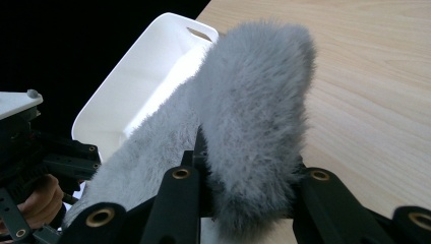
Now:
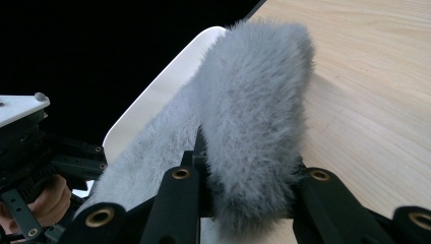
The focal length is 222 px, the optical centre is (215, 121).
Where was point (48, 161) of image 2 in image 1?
moved
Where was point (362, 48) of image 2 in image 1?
[287, 18]
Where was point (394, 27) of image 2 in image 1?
out of view
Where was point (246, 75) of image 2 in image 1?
moved
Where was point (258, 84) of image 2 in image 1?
moved
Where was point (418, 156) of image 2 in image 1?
[326, 90]
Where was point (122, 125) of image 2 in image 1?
[91, 108]
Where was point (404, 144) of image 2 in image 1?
[317, 84]
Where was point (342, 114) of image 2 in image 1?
hidden
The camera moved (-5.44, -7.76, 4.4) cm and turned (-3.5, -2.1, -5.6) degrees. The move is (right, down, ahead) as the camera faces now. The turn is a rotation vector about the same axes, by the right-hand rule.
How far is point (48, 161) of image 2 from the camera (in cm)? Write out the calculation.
Match in image 1: it moved, so can't triangulate
Estimated depth ≈ 20.1 cm
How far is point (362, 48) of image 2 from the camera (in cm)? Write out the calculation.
Match in image 1: (287, 18)
Lens distortion: small
Corrected for the turn = (287, 18) rotated by (3.5, 2.1, 5.6) degrees = (309, 8)
Shift in x = 309 − 362 = -53 px
Pixels from centre = 309 − 215 = 94 px
Depth = (focal length × move right − pixels from centre × move ahead) ÷ shift = (222 × (-5.44) − 94 × 4.4) ÷ (-53) = (-1207.68 − 413.6) ÷ (-53) = -1621.28 ÷ (-53) = 30.6 cm
